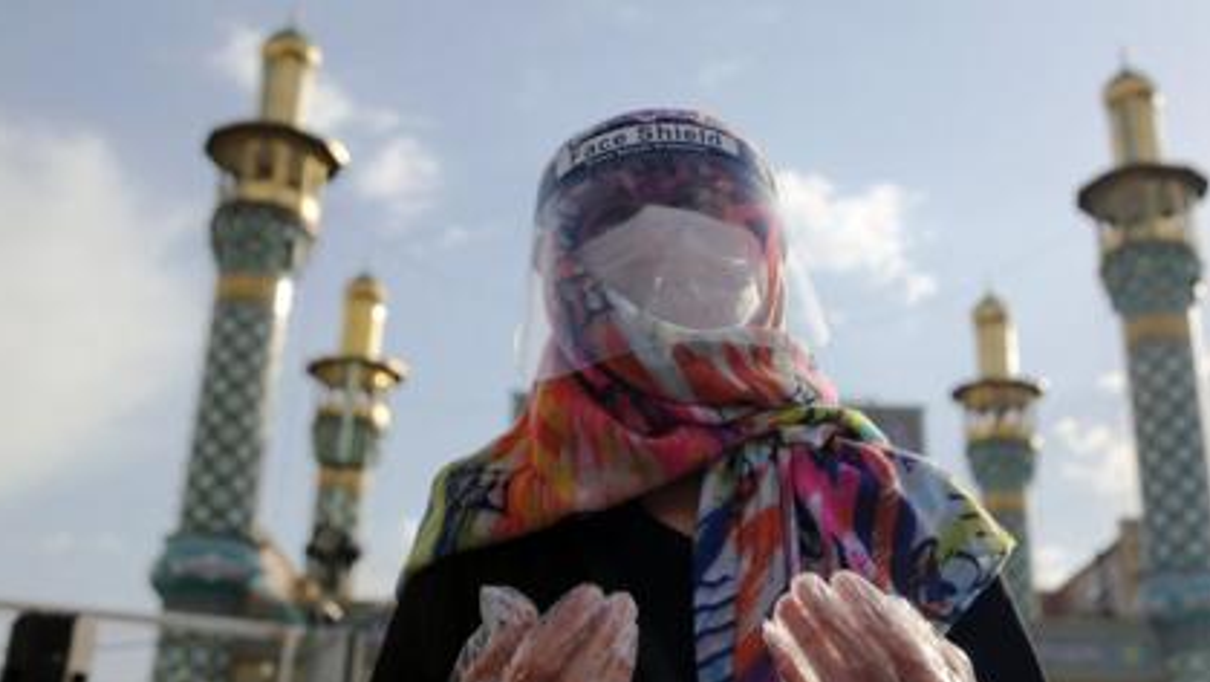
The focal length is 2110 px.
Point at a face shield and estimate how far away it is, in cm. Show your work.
Pixel: (659, 249)
Edge pixels: (532, 267), (781, 229)
Apparent size = sqrt((781 - 532)^2 + (267 - 229)^2) = 252 px
Real size ≈ 19.7 cm
Depth = focal length * real size / apparent size = 2110 * 19.7 / 252 = 164.9 cm
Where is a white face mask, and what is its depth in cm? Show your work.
Pixel: (682, 267)
Edge pixels: (581, 247), (766, 287)
Apparent size = sqrt((766 - 581)^2 + (287 - 247)^2) = 189 px
Real size ≈ 14.7 cm
Depth = focal length * real size / apparent size = 2110 * 14.7 / 189 = 164.1 cm
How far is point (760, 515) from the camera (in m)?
1.587
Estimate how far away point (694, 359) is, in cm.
160.9
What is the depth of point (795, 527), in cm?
158.4
